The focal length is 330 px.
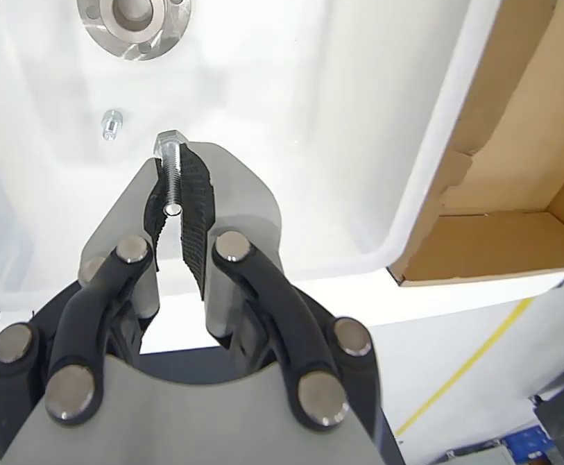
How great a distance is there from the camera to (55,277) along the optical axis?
147mm

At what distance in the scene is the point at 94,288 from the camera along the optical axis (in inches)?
2.84

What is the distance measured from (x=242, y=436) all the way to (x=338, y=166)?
0.679 ft

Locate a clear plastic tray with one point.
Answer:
(467, 41)

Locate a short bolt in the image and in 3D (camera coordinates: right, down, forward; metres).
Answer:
[109, 124], at (-0.100, -0.060, 0.170)

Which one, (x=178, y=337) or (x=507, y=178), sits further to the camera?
(x=178, y=337)

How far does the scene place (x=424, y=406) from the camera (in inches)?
138.81

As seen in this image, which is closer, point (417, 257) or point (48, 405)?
point (48, 405)

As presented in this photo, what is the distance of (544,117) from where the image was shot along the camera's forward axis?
275mm

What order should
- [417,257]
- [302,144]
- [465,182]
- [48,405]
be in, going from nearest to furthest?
[48,405] < [302,144] < [417,257] < [465,182]

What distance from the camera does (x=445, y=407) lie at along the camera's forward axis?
3.68 meters

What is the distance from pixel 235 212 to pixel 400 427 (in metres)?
4.41

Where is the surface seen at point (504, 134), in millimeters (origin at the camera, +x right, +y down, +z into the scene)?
(166, -73, 275)

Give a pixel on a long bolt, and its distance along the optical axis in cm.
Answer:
[171,172], 11.8 cm

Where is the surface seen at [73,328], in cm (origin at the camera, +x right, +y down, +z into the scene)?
(-4.3, 2.1, 6.4)

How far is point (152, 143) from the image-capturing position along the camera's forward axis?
0.20 metres

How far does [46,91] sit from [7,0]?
50 mm

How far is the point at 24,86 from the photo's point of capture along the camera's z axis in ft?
0.48

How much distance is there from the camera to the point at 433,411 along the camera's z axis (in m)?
3.70

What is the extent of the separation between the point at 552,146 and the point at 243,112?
0.26m
